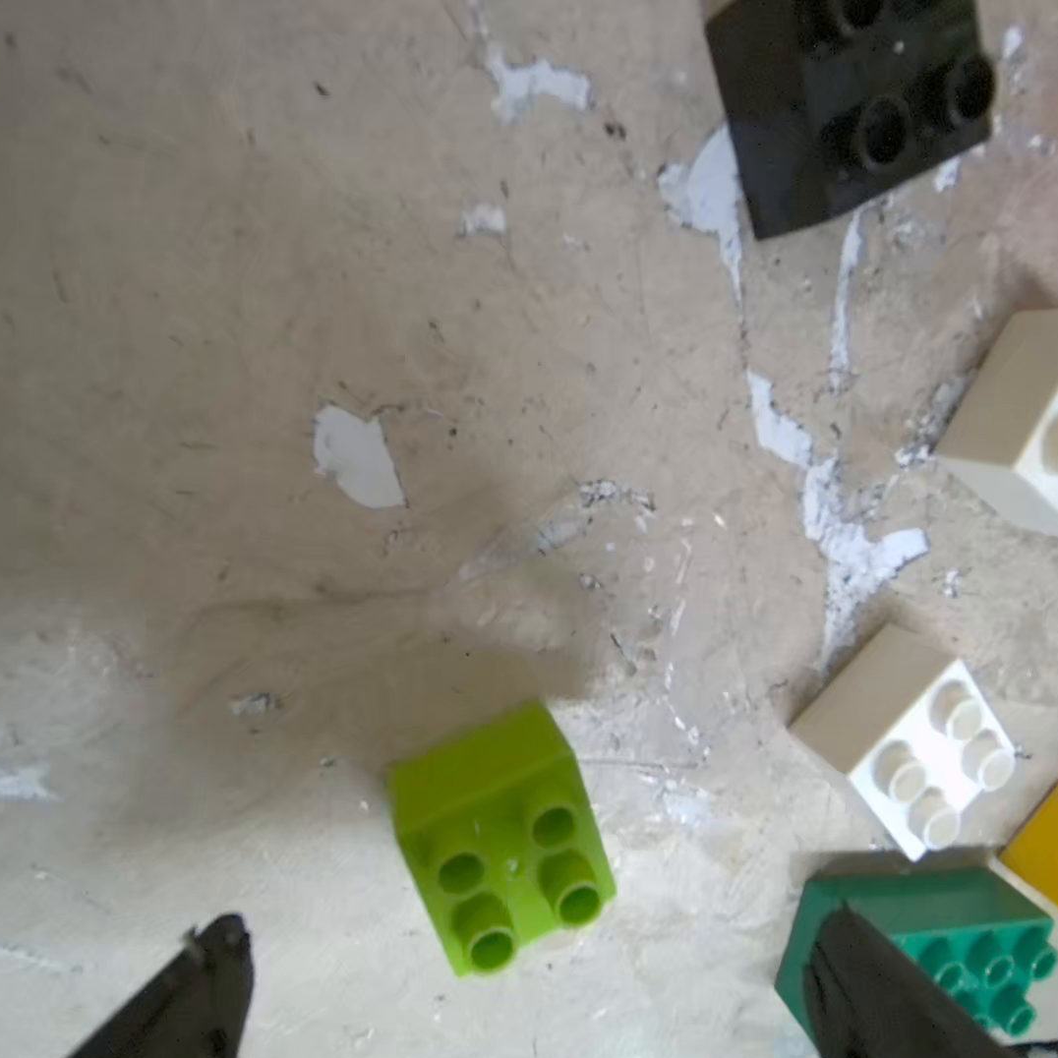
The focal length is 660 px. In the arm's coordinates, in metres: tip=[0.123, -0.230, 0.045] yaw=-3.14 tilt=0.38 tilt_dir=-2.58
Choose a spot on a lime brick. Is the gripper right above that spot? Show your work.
Lime brick: pixel (497, 833)
Where the gripper would land: (515, 879)
Error right in the image ≈ -0.003 m
Error up in the image ≈ 0.007 m
Image right, in the arm's axes = (cos(yaw), sin(yaw)) = (cos(-3.14), sin(-3.14)) = (-1.000, -0.002)
Image up, in the arm's axes = (-sin(yaw), cos(yaw)) = (0.002, -1.000)
Move = error right × image right + error up × image up = -0.003 × (-1.000, -0.002) + 0.007 × (0.002, -1.000) = (0.003, -0.007) m
New position = tip + move = (0.123, -0.230) + (0.003, -0.007) = (0.126, -0.237) m
Length of the move = √(0.003² + (-0.007)²) = 0.008 m
Lined up (within 0.02 m)? 0.008 < 0.02, so yes
